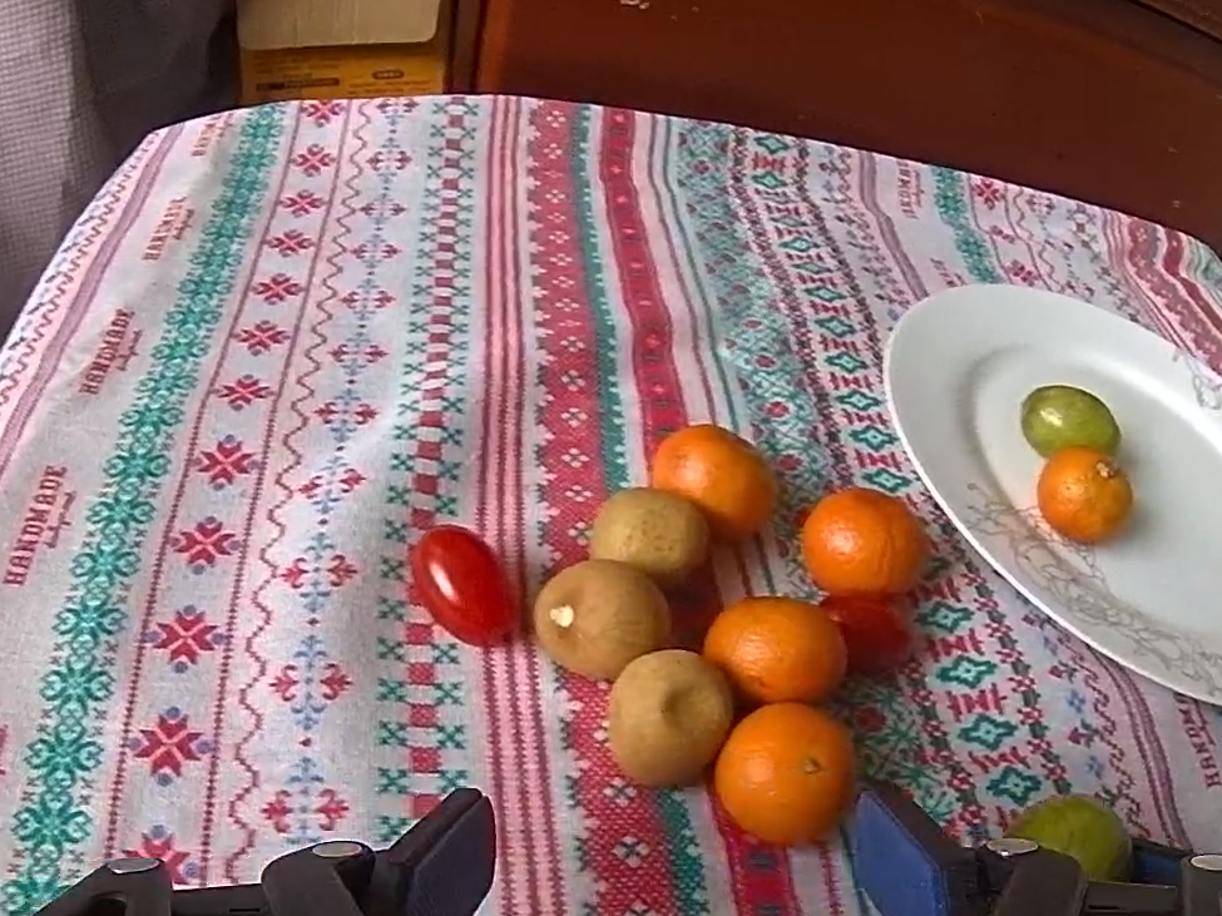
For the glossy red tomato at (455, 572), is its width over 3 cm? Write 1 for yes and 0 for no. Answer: 0
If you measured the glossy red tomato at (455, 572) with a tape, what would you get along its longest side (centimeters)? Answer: 3.0 cm
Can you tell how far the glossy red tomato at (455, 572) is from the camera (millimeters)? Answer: 208 mm
